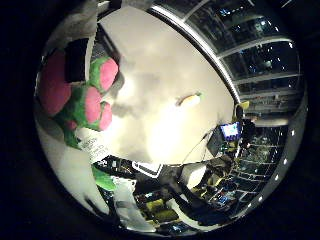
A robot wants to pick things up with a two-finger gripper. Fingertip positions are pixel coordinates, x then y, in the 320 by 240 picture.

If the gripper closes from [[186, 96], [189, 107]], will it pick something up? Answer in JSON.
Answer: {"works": true}

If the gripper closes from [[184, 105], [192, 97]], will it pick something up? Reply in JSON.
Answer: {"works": false, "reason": "too_narrow"}

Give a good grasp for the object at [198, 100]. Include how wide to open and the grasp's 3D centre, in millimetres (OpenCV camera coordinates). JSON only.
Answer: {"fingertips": [[188, 94], [191, 107]], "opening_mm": 82, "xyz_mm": [129, 6, 460]}

